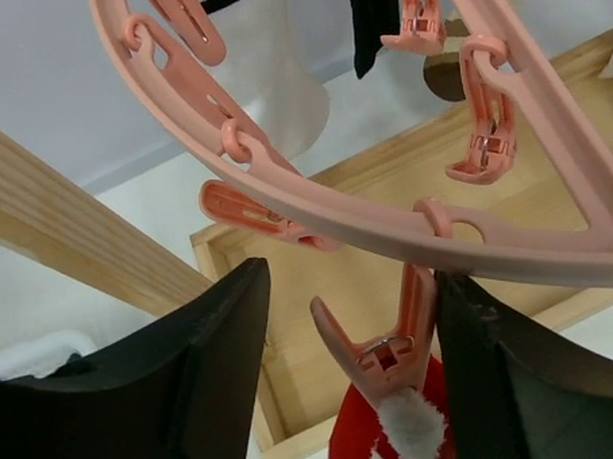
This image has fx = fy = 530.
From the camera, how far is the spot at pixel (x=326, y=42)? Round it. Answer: Around 0.62 m.
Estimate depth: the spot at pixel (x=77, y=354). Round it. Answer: Roughly 0.49 m from the viewpoint.
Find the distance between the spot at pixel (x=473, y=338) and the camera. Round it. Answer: Its depth is about 0.10 m.
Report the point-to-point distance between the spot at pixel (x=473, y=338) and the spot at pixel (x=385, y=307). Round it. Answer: Somewhere around 0.43 m.
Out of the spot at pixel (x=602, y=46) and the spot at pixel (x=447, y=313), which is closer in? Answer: The spot at pixel (x=447, y=313) is the nearer one.
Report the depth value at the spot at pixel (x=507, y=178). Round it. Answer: 0.54 m from the camera.
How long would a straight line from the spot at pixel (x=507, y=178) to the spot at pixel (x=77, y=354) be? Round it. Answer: I'd say 0.45 m.
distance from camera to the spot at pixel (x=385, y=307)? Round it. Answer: Approximately 0.52 m.
